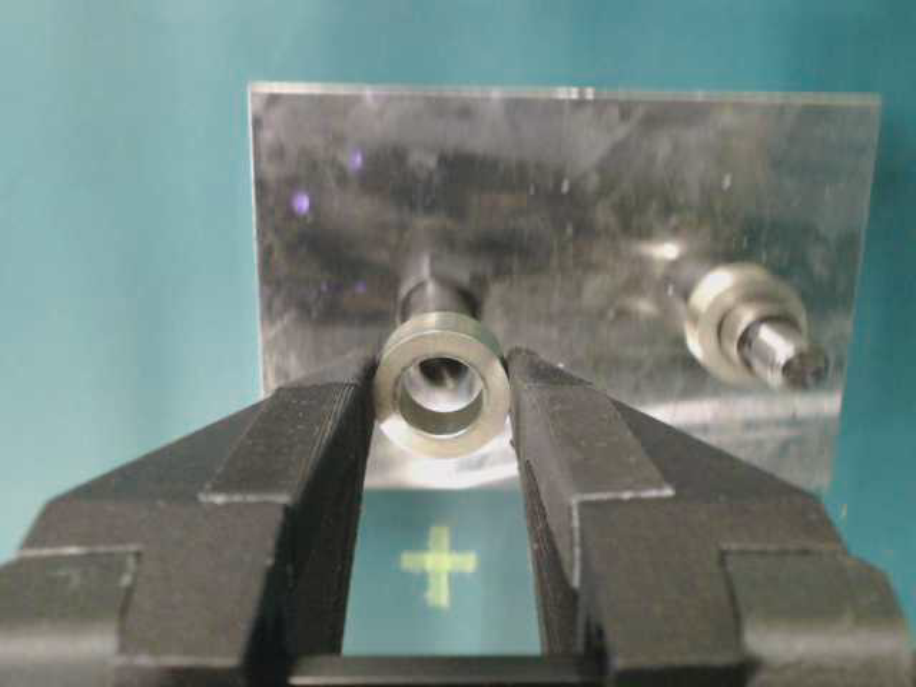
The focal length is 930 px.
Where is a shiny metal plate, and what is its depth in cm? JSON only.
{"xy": [561, 196], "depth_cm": 22.0}
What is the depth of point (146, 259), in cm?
24.3
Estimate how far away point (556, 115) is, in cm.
21.5
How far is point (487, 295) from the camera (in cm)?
22.6
